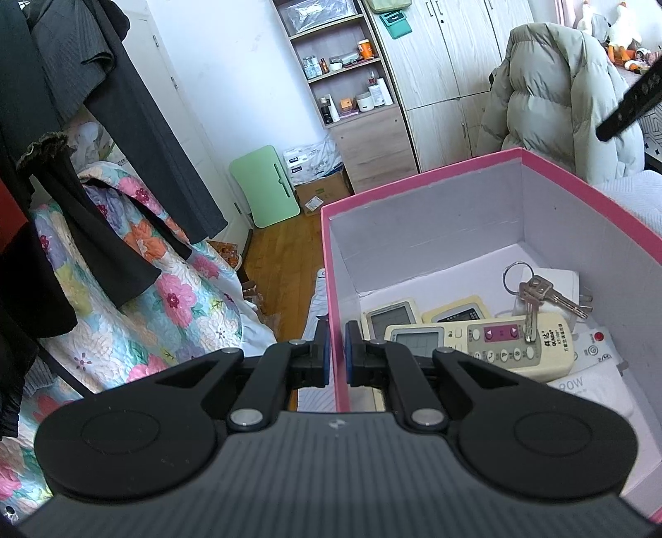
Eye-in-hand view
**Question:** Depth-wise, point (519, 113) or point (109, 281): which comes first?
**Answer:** point (109, 281)

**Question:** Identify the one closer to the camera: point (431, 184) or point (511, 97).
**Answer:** point (431, 184)

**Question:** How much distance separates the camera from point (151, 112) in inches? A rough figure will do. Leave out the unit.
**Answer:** 25

